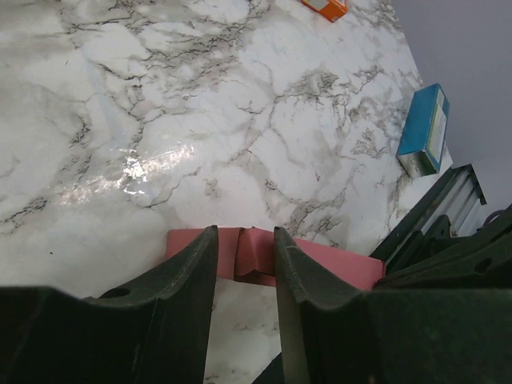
is the box near <422, 142> over 5 inches wide
Yes or no?

no

distance from camera to the box near <422, 142>?

~17.3 inches

